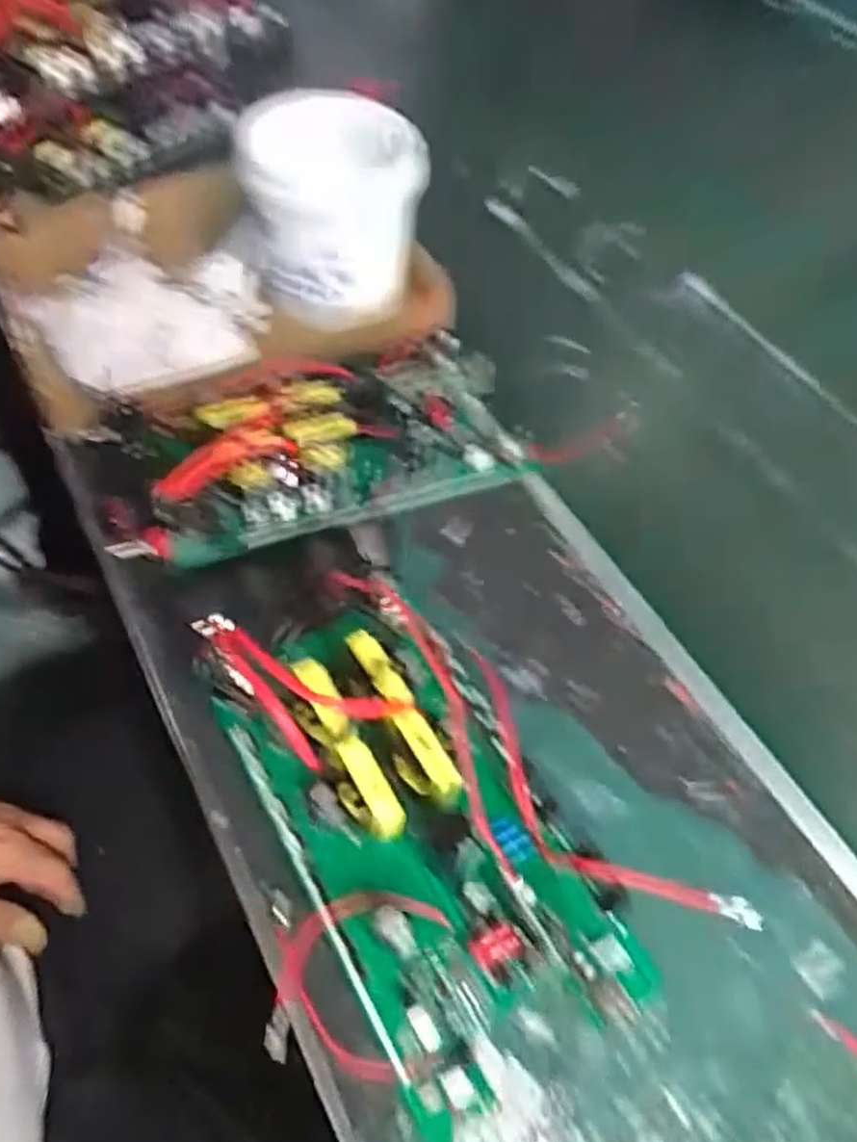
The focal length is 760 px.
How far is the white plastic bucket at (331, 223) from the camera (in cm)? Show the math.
Endpoints: (331, 89), (331, 328)
Actual size ≈ 18.0 cm
Size in the image = 328 - 89 = 239 px
Depth = focal length · actual size / size in the image = 760 · 18.0 / 239 = 57.2 cm
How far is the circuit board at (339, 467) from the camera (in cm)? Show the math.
Endpoints: (108, 552), (517, 443)
Actual size ≈ 28.3 cm
Size in the image = √((517 - 108)² + (552 - 443)²) = 423 px
Depth = focal length · actual size / size in the image = 760 · 28.3 / 423 = 50.8 cm
